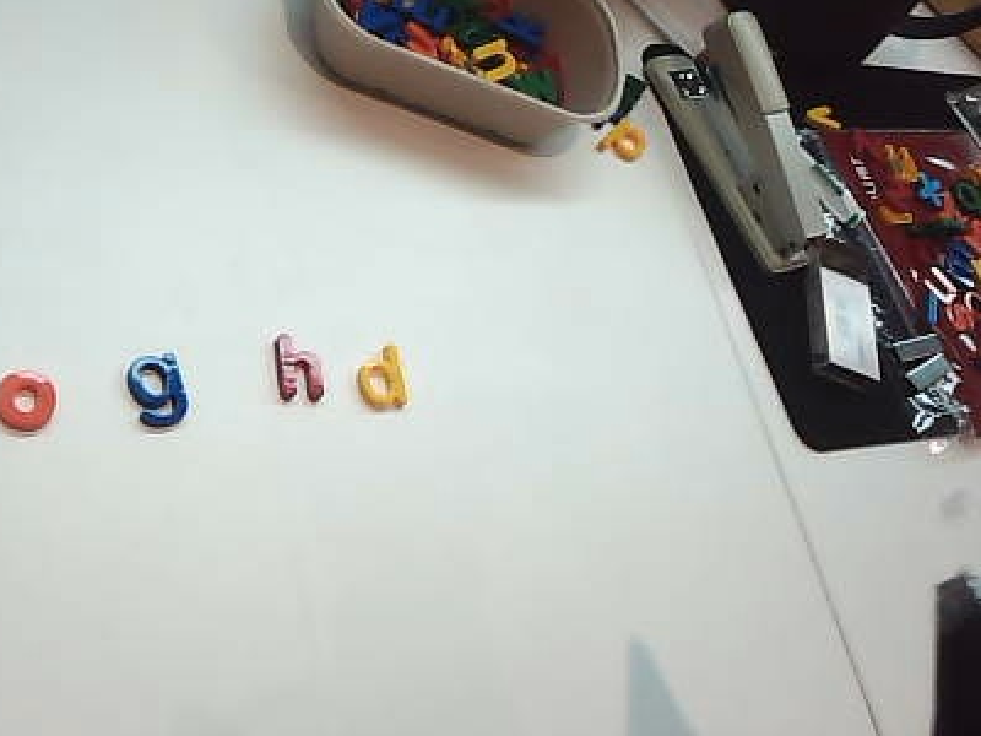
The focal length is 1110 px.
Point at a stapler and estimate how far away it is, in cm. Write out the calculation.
Pixel: (727, 106)
Endpoints: (703, 53), (800, 265)
Size in pixels = sqrt((800 - 703)^2 + (265 - 53)^2) = 233 px
Physical size: about 14.9 cm
Depth = focal length * physical size / size in pixels = 1110 * 14.9 / 233 = 71.0 cm
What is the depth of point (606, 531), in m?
0.550
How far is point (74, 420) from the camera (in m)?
0.465
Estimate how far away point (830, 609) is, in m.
0.586
